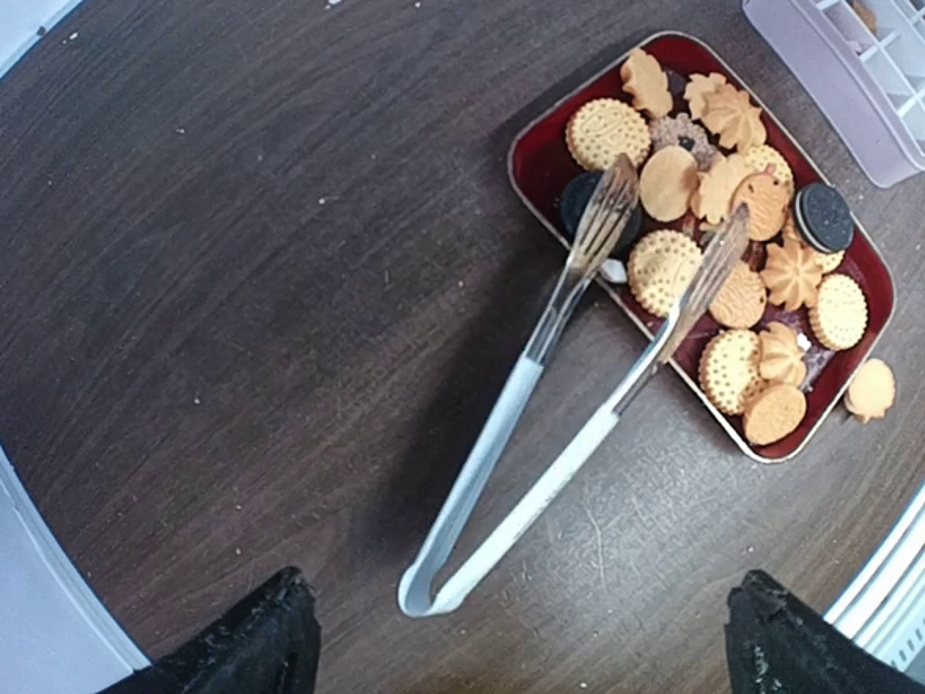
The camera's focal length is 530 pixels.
Query: how far till the fingertips are even with the dark red rectangular tray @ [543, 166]
A. 358 mm B. 236 mm C. 156 mm D. 103 mm
Result: B.
Query: Relative to where the hand is now, is the white divided box @ [843, 2] left or right?
A. right B. left
Result: A.
Query: How far forward until the jaws are level with the white divided box @ [843, 2]?
A. 52 mm B. 92 mm C. 163 mm D. 289 mm
Result: D.
